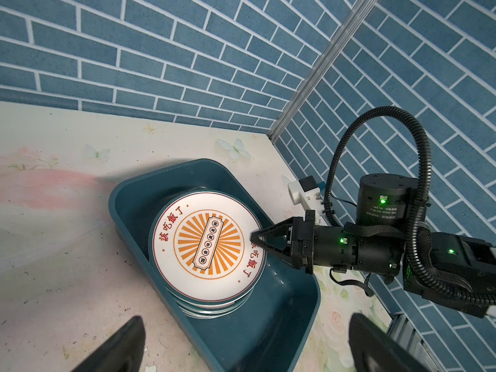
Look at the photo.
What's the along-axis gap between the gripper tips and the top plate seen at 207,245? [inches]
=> 8.1
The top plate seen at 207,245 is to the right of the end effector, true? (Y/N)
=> N
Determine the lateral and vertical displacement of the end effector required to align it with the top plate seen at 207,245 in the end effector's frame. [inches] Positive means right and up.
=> [-2.3, -4.6]
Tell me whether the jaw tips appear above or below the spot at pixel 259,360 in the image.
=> above
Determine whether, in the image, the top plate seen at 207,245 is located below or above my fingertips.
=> above
